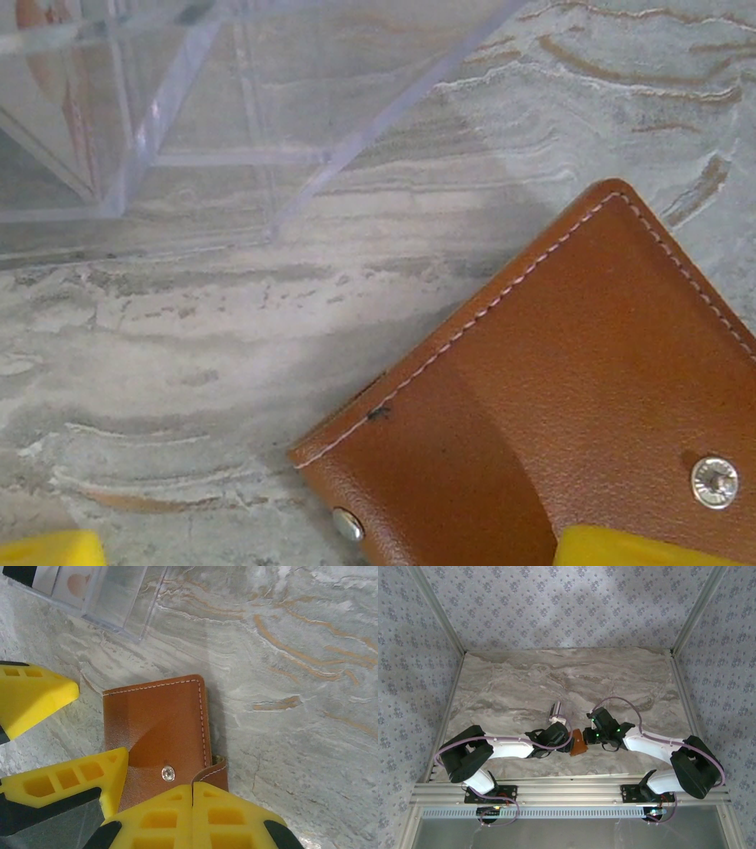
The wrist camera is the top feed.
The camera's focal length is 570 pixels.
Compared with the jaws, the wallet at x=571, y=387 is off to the right.
